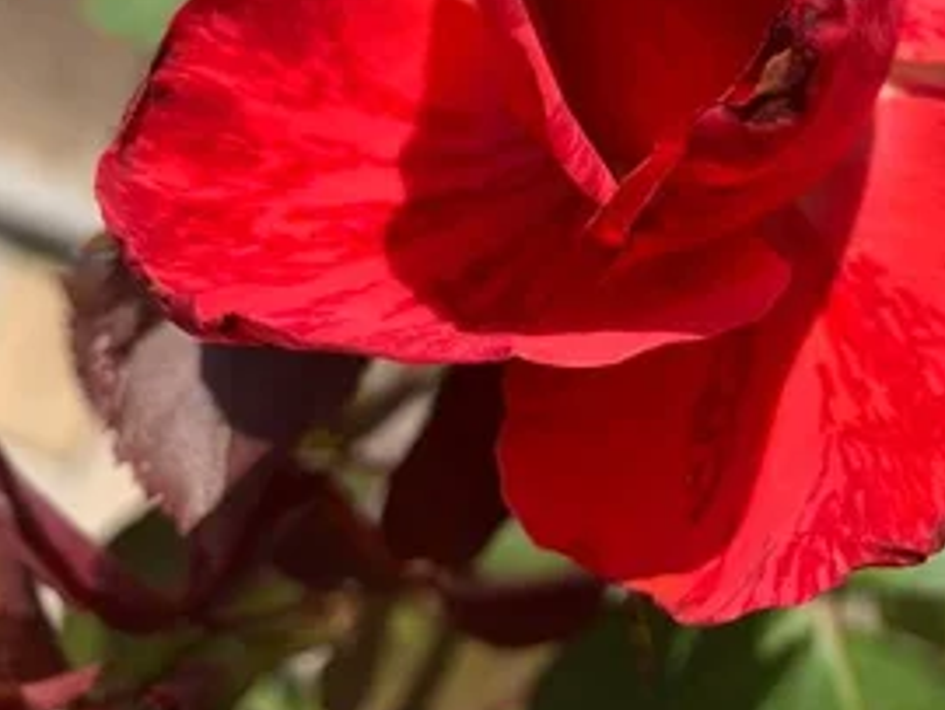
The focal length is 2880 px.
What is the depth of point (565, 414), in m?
0.250
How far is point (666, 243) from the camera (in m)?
0.244
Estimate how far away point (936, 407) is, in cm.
24.5
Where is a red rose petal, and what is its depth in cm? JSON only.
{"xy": [383, 190], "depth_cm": 25.3}
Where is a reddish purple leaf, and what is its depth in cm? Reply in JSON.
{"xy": [190, 396], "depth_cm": 27.3}
